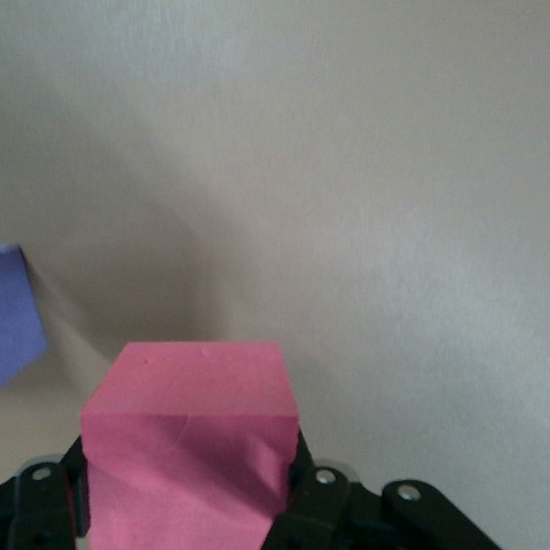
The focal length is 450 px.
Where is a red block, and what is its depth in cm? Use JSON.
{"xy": [190, 423], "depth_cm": 11.6}
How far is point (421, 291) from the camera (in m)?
0.225
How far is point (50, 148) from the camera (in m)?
0.221
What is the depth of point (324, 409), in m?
0.246
